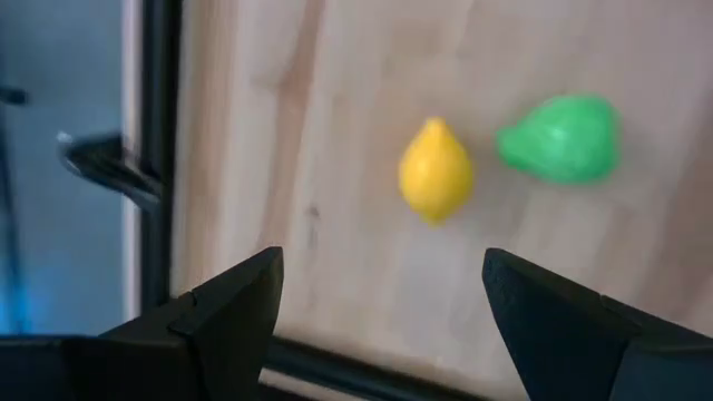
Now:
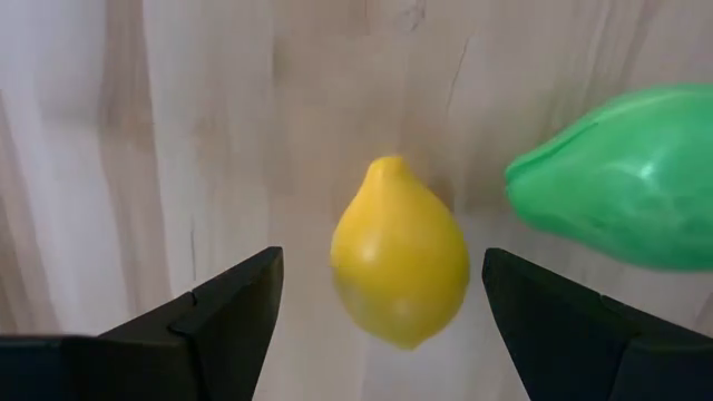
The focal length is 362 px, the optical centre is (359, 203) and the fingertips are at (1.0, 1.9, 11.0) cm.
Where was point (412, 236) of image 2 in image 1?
[446, 162]
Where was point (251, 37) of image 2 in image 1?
[373, 53]
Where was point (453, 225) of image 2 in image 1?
[468, 158]
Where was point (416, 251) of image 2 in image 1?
[448, 170]
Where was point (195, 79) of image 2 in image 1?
[339, 71]
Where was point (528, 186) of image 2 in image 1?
[509, 141]
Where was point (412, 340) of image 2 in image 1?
[438, 216]
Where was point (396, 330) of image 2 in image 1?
[430, 210]
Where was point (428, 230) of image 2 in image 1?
[455, 160]
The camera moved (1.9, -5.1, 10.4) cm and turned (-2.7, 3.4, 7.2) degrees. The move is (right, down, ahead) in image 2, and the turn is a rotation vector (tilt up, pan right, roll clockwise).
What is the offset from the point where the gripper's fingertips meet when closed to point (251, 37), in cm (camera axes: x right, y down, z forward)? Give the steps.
In image 1: (373, 53)
Lens distortion: small
Without the rotation = (373, 53) rotated by (2.7, -3.4, -7.2) degrees = (331, 33)
Shift in x = 331 - 251 = 80 px
Pixels from centre = 331 - 359 = -28 px
Depth = (focal length · move right - pixels from centre · move ahead) / shift = (362 · 1.9 - (-28) · 10.4) / 80 = (687.8 - (-291.2)) / 80 = 979 / 80 = 12.2 cm
Right of the camera = (x - centre x) · depth / focal length = (251 - 359) · 12.2 / 362 = -3.6 cm
Down from the camera = (y - centre y) · depth / focal length = (37 - 203) · 12.2 / 362 = -5.6 cm
From the fingertips = (right, down, depth) - fingertips = (-3.6, -5.6, 12.2) - (1.0, 1.9, 11.0) = (-4.6, -7.5, 1.2) cm
Between the fingers? no
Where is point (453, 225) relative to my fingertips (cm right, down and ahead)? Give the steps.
In image 1: (468, 158)
Lens distortion: small
Without the rotation = (468, 158) rotated by (2.7, -3.4, -7.2) degrees = (438, 130)
Shift in y = 130 - 225 = -95 px
Pixels from centre = 130 - 203 = -73 px
Depth = (focal length · move down - pixels from centre · move ahead) / shift = (362 · (-5.1) - (-73) · 10.4) / (-95) = (-1846.2 - (-759.2)) / (-95) = -1087 / (-95) = 11.4 cm
Right of the camera = (x - centre x) · depth / focal length = (453 - 359) · 11.4 / 362 = 3.0 cm
Down from the camera = (y - centre y) · depth / focal length = (225 - 203) · 11.4 / 362 = 0.7 cm
From the fingertips = (right, down, depth) - fingertips = (3.0, 0.7, 11.4) - (1.0, 1.9, 11.0) = (2.0, -1.2, 0.4) cm
Between the fingers? maybe
